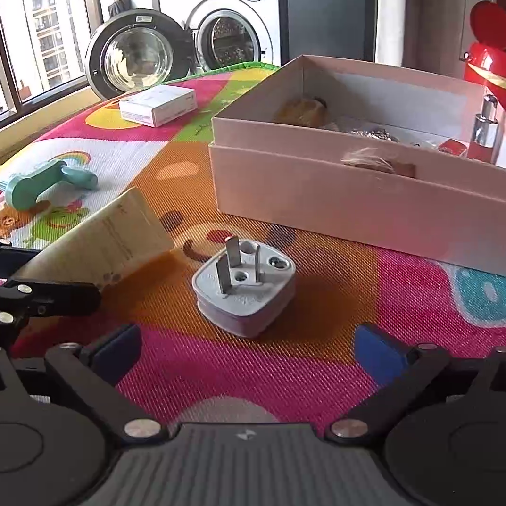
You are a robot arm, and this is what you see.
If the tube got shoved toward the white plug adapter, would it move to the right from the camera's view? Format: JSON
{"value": "yes"}
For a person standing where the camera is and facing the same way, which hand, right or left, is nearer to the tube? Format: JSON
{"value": "left"}
